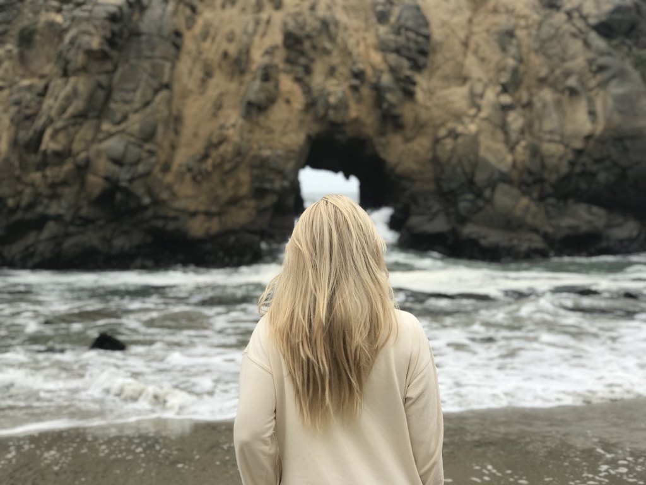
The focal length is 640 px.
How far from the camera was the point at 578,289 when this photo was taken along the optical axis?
39.5 feet

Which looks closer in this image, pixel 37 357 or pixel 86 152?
pixel 37 357

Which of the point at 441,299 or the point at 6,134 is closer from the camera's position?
the point at 441,299

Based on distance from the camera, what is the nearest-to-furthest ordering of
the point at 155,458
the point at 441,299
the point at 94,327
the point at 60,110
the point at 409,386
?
1. the point at 409,386
2. the point at 155,458
3. the point at 94,327
4. the point at 441,299
5. the point at 60,110

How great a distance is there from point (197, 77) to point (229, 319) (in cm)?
847

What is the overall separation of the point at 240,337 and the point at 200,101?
30.0 ft

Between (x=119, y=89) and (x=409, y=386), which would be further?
(x=119, y=89)

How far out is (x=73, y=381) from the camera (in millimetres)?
6152

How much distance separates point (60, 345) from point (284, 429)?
23.0 feet

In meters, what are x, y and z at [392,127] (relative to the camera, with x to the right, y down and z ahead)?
(1.93, -3.17, 17.69)

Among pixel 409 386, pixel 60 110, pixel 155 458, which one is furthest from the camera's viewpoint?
pixel 60 110

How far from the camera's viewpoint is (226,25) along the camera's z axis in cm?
1659

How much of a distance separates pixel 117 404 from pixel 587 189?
50.9 ft

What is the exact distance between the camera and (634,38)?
59.5ft

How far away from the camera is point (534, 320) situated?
30.6 ft

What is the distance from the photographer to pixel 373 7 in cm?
1780

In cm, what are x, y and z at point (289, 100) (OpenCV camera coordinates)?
(-85, -364, 1642)

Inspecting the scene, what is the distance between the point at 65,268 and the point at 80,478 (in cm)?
1262

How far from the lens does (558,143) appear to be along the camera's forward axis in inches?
686

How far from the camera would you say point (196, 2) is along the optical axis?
16453 millimetres

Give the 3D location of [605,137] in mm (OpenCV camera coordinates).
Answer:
(7523, -2782, 17016)

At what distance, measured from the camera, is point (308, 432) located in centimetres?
158

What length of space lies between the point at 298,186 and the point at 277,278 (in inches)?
812
